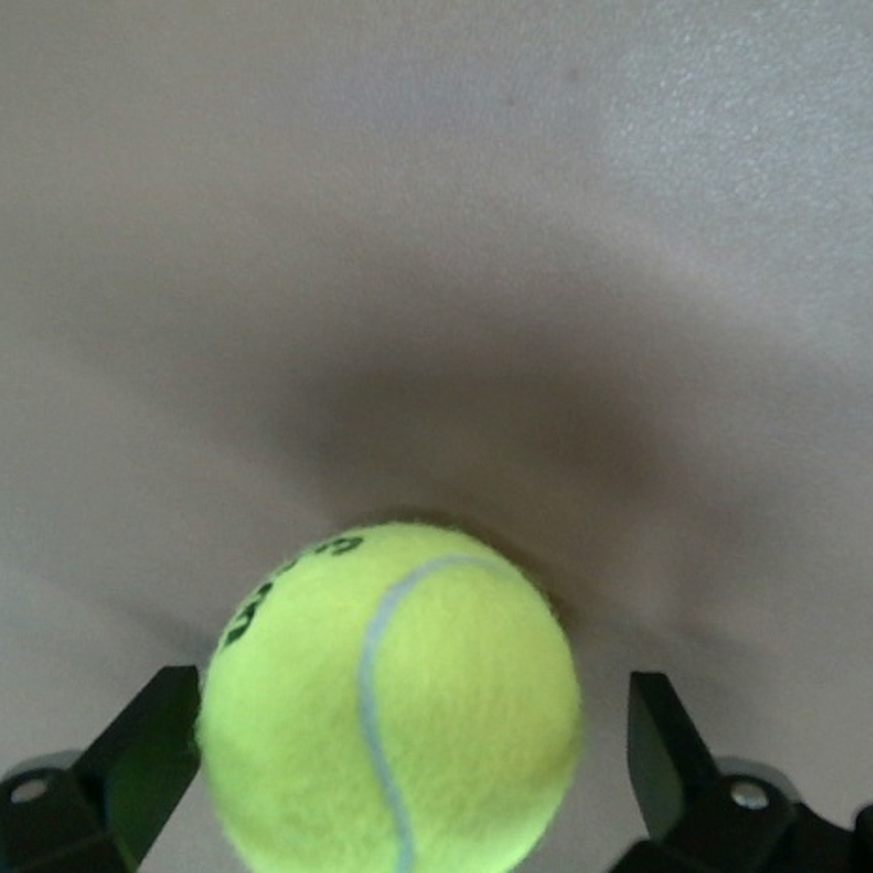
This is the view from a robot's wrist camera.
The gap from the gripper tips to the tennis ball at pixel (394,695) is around 2.3 inches.
